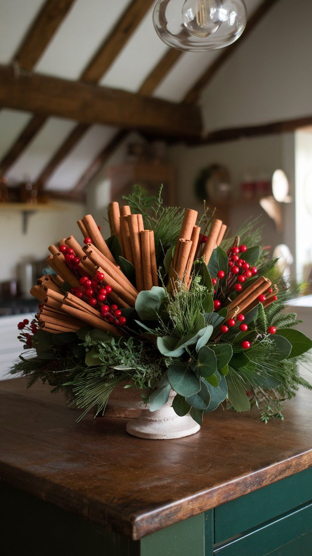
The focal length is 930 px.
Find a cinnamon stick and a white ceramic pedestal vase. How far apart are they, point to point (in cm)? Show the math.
Cinnamon stick: pixel (136, 249), depth ≈ 149.2 cm
White ceramic pedestal vase: pixel (162, 423), depth ≈ 146.2 cm
Gap in the image plane ≈ 27.8 cm
Depth gap = 149.2 − 146.2 = 3.0 cm
Straight-line distance = √(gap in the image plane² + depth gap²) = √(27.8² + 3.0²) = 28.0 cm
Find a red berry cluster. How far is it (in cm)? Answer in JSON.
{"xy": [98, 298], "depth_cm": 140.1}
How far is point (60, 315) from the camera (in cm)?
145.6
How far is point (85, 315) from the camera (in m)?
1.41
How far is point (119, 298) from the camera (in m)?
1.45
